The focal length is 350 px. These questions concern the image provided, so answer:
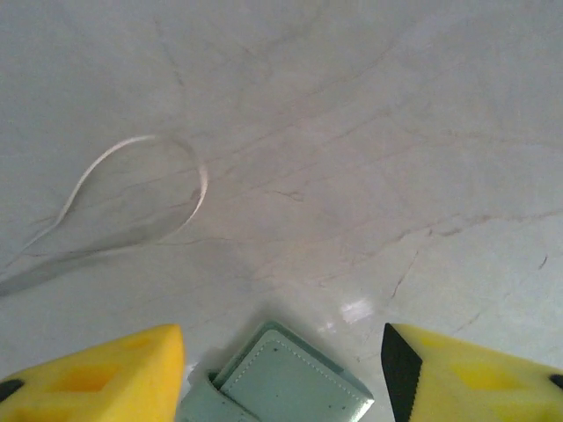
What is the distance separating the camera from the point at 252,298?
18.8cm

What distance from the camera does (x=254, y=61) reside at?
174mm

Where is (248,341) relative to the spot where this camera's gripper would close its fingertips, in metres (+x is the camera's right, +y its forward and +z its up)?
(-0.017, 0.088, -0.033)

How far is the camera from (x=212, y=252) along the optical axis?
0.18m

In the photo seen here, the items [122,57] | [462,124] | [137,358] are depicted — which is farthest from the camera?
[462,124]

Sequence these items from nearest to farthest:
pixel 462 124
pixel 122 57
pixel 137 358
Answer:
pixel 137 358 < pixel 122 57 < pixel 462 124

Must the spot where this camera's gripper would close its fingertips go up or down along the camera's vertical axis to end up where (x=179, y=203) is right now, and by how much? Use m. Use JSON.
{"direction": "up", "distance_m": 0.040}

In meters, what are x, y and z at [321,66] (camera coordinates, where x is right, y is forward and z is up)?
(0.023, 0.178, 0.075)

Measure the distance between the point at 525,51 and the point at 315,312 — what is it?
18.4cm

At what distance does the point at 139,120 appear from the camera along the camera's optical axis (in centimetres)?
17.3

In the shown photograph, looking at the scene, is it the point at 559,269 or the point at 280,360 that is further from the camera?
the point at 559,269

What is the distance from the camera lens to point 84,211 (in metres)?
0.17

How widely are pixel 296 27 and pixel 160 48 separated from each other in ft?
0.23

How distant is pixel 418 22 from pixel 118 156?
0.17 metres

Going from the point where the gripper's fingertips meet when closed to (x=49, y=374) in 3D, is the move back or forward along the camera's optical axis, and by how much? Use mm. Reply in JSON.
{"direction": "back", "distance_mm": 26}

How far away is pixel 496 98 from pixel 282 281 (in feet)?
0.51

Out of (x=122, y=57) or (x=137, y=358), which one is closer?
(x=137, y=358)

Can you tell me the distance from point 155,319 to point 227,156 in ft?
0.31

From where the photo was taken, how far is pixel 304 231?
0.19 meters

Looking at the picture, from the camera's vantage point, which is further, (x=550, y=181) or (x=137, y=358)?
(x=550, y=181)

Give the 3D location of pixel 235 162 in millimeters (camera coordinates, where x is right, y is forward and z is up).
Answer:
(-22, 179, 26)

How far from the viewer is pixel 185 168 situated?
0.18m

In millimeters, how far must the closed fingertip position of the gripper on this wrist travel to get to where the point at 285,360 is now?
92

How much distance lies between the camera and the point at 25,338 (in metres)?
0.18

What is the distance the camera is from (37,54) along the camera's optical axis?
0.540 feet

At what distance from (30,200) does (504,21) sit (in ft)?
0.87

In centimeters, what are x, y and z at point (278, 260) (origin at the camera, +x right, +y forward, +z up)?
(0.1, 18.7, -2.6)
